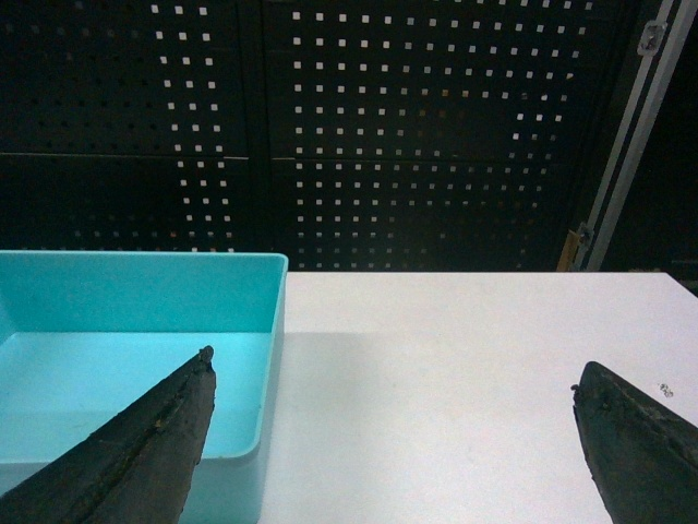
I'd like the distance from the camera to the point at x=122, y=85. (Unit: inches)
roughly 28 inches
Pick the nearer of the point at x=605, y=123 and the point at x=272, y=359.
the point at x=272, y=359
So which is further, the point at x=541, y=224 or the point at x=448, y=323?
the point at x=541, y=224
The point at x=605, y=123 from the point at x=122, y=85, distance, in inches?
roughly 33 inches
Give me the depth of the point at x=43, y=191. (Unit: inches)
roughly 32 inches
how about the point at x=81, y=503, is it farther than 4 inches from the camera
no
